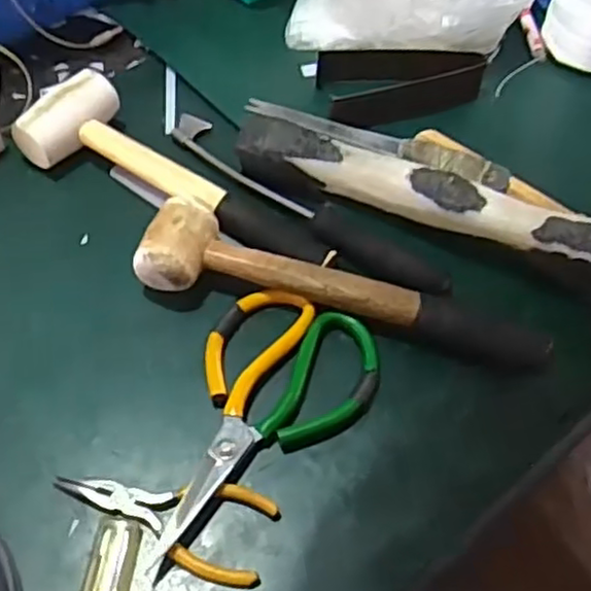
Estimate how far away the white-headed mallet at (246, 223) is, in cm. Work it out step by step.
Opposite edges: (15, 121), (450, 287)
Physical span across the line of sight ≈ 33.7 cm
Apparent span = √((450 - 15)² + (287 - 121)²) = 466 px
Focal length ≈ 690 px
Depth = focal length · physical span / apparent span = 690 · 33.7 / 466 = 49.9 cm
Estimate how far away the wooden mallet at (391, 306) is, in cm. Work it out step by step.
Opposite edges: (149, 221), (535, 368)
Physical span across the line of sight ≈ 26.4 cm
Apparent span = √((535 - 149)² + (368 - 221)²) = 413 px
Depth = focal length · physical span / apparent span = 690 · 26.4 / 413 = 44.1 cm
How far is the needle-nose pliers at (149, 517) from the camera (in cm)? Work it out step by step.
Opposite edges: (62, 491), (271, 500)
Physical span across the line of sight ≈ 11.4 cm
Apparent span = √((271 - 62)² + (500 - 491)²) = 209 px
Depth = focal length · physical span / apparent span = 690 · 11.4 / 209 = 37.6 cm
